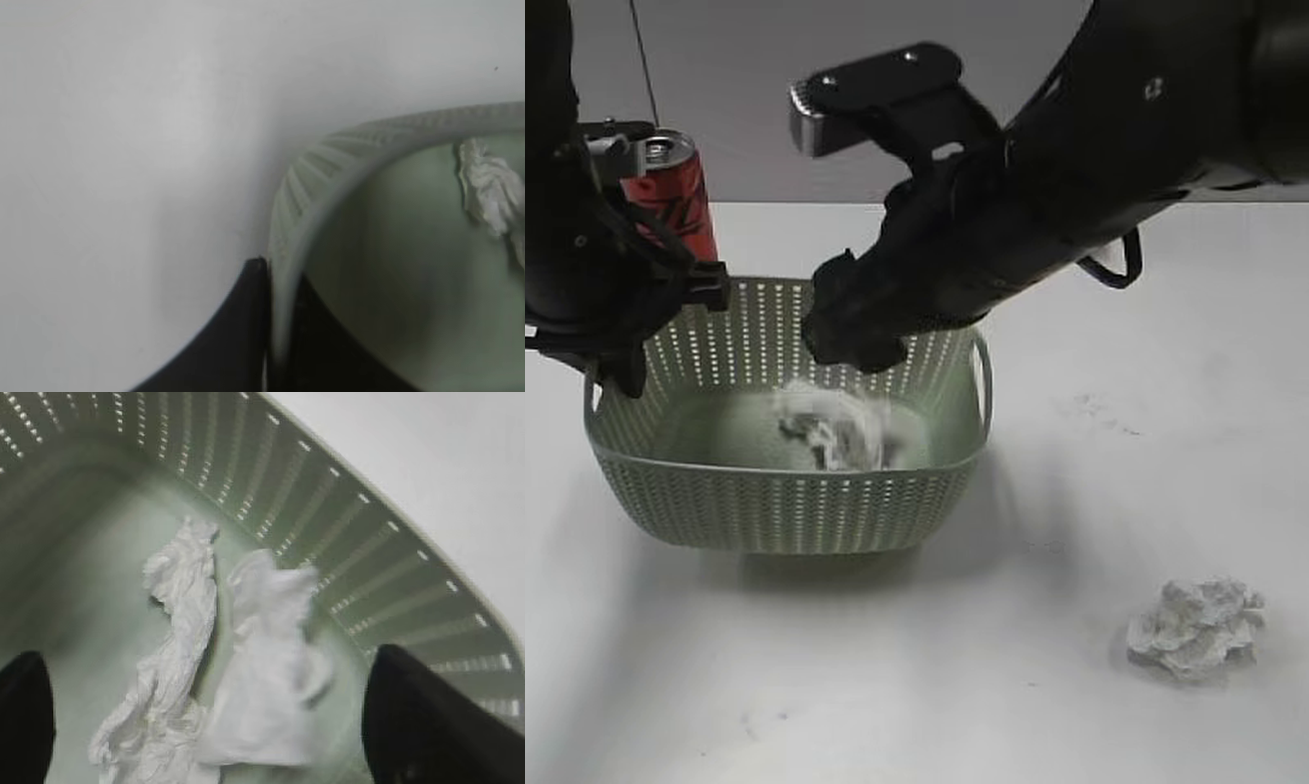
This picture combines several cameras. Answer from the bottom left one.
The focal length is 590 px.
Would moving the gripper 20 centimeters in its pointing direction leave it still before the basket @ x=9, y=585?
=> no
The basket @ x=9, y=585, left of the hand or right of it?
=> left
